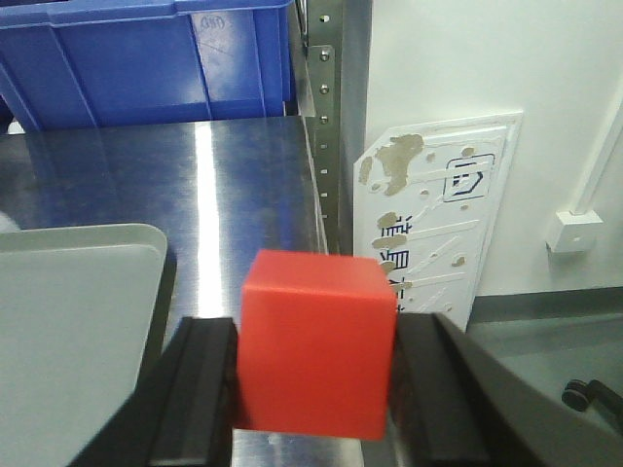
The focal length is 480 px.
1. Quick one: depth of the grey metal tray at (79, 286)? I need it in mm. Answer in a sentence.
The distance from the camera to the grey metal tray at (79, 286) is 367 mm.
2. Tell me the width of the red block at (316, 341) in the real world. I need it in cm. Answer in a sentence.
The width of the red block at (316, 341) is 3.2 cm.
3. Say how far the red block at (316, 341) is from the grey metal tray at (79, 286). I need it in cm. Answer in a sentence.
The actual distance between the red block at (316, 341) and the grey metal tray at (79, 286) is close to 32.0 cm.
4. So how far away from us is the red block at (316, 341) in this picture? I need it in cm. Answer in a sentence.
Along the camera's viewing axis, the red block at (316, 341) is 10.1 cm out.
